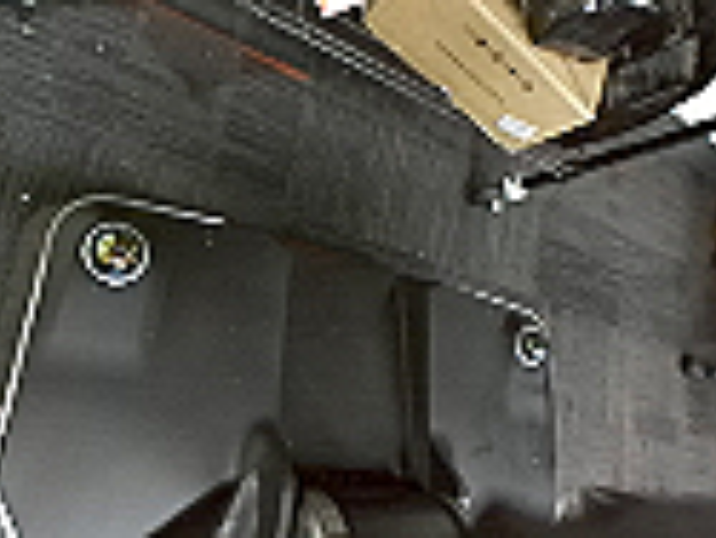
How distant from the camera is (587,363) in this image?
47.16 inches

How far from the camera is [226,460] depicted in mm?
441

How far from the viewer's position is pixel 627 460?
48.77 inches

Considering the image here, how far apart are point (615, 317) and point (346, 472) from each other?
38.71 inches

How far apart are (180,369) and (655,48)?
79.2cm

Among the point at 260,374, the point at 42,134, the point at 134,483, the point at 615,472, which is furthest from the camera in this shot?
the point at 615,472

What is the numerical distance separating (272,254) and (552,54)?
46.3cm

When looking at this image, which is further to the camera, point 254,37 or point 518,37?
point 254,37

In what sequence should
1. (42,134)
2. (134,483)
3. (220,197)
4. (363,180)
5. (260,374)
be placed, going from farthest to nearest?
(363,180), (220,197), (42,134), (260,374), (134,483)

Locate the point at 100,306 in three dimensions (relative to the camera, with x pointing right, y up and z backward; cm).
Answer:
(-21.5, -3.1, -41.2)

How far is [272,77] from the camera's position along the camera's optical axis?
0.840 m

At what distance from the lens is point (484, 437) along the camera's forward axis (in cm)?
62.4

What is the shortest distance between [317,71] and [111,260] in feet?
1.948

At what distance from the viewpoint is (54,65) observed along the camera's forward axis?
0.656 metres

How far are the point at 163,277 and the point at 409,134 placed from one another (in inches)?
26.04

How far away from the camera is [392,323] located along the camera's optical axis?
637mm

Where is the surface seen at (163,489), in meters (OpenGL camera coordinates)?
(-0.160, -0.181, -0.405)

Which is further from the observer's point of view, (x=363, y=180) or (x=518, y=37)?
(x=363, y=180)

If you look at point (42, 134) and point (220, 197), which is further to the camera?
point (220, 197)

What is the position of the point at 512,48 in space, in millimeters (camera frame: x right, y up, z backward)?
(193, 277, -667)

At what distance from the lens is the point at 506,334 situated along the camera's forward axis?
2.279 ft

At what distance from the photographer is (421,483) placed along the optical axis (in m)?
0.539

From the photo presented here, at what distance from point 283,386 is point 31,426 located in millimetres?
231
